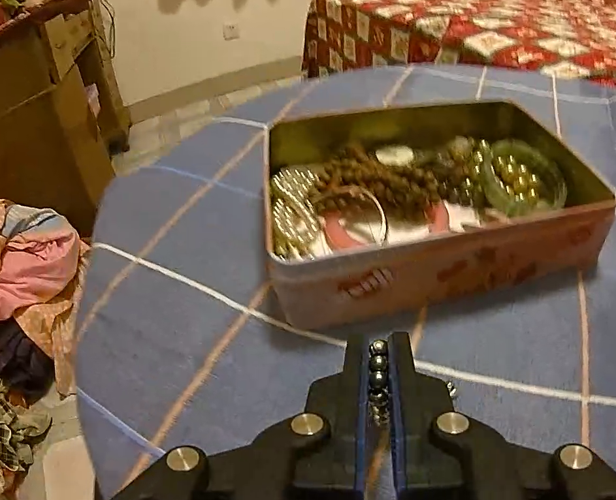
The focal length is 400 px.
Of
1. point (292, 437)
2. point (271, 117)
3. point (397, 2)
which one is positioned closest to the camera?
point (292, 437)

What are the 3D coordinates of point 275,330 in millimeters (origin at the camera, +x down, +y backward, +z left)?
(42, -209, 18)

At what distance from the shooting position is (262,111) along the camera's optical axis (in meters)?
0.397

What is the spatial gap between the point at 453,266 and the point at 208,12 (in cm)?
220.9

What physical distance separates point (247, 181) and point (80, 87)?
115.6 cm

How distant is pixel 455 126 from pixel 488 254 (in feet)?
0.521

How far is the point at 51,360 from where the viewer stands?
2.858 ft

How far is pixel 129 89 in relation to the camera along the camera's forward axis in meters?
1.976

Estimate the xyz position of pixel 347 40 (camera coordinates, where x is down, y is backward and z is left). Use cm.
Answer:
(-63.7, -110.1, -10.2)

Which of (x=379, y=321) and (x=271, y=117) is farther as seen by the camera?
(x=271, y=117)

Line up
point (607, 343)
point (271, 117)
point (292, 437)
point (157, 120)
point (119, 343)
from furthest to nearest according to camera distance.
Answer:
1. point (157, 120)
2. point (271, 117)
3. point (119, 343)
4. point (607, 343)
5. point (292, 437)

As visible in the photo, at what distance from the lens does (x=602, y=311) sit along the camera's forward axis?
0.181 meters

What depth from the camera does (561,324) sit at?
18.3 cm

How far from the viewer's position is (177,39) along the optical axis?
1903mm

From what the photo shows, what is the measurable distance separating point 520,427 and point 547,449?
0.055 feet

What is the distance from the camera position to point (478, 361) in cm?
17.8

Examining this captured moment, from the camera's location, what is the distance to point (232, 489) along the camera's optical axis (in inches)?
2.39

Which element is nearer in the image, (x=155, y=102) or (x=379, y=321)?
(x=379, y=321)

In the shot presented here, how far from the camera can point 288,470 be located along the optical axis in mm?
64

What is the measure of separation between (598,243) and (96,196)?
1.243 m

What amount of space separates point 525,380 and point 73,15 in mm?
1632

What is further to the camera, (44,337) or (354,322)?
(44,337)

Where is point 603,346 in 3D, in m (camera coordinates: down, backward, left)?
(0.053, -0.166, -0.153)
